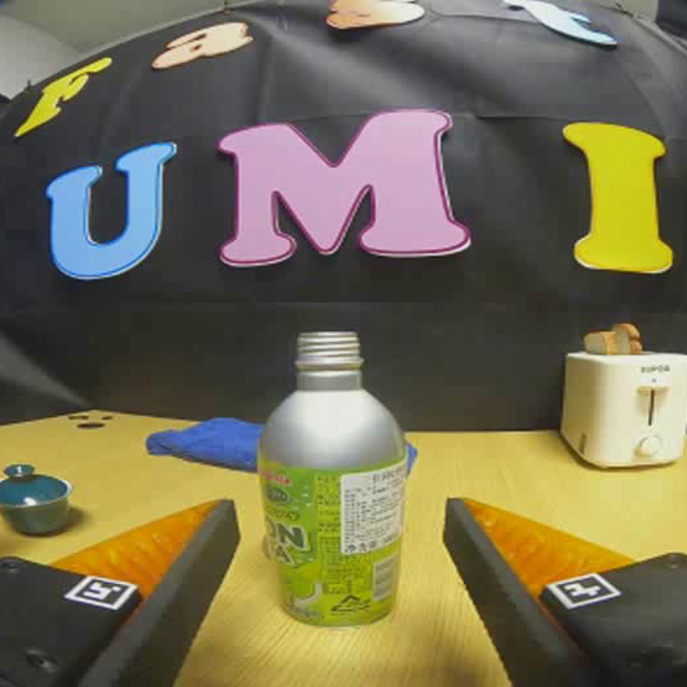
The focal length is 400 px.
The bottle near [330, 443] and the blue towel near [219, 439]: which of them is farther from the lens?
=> The blue towel.
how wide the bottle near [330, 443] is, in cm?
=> 6.1cm.
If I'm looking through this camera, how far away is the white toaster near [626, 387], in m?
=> 0.337m.
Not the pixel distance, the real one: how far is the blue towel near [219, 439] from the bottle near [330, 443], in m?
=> 0.370m.
